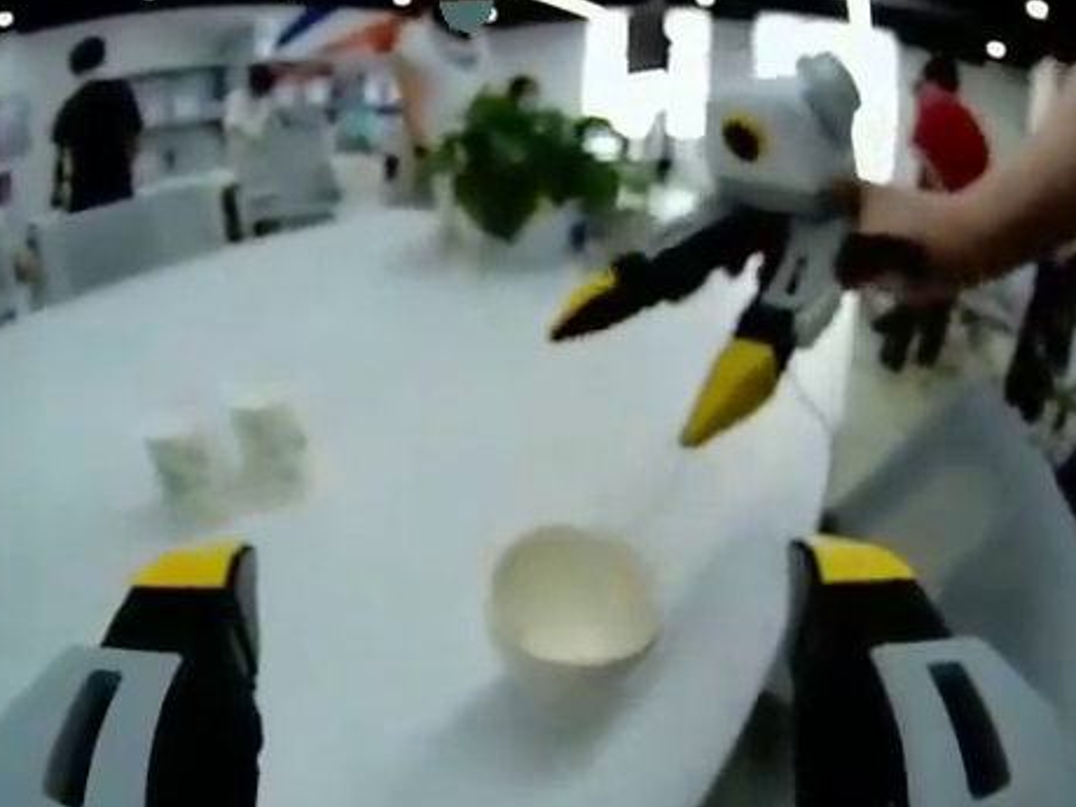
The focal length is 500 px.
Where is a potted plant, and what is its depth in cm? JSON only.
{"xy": [518, 171], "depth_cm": 77.7}
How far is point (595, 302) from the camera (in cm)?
26.2
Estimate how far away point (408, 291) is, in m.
0.79
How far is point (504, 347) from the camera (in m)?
0.61
